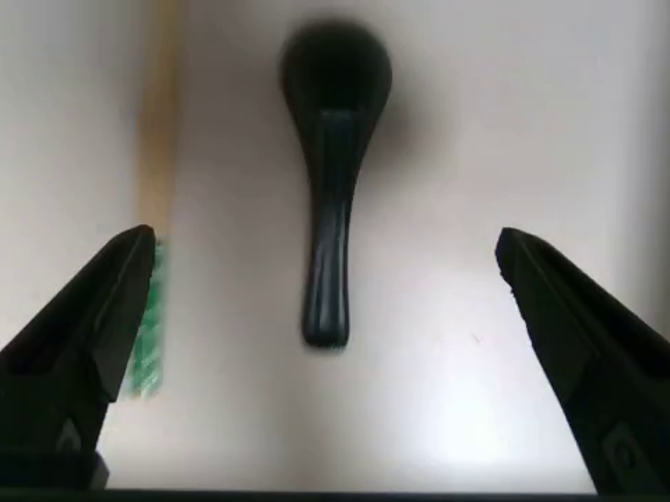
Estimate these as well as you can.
the surface at 136,74 → the surface at 603,207 length:
225 millimeters
the surface at 43,87 ↔ the surface at 487,244 distance:
216 millimeters
d(the surface at 450,53, the surface at 236,77):
94 millimeters
sensor-to-surface at 487,244 distance:
228 millimeters
the surface at 43,87 camera distance:
188 millimeters
depth reading for the surface at 450,53:
204 millimeters
